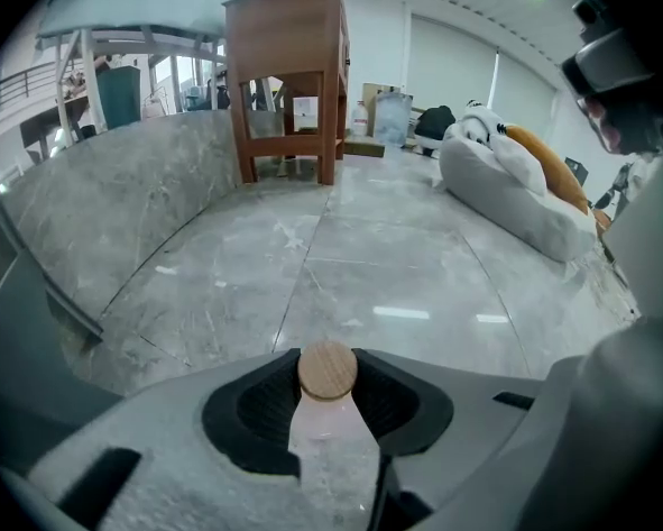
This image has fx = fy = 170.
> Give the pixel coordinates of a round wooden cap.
(328, 371)
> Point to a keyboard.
Not in this picture.
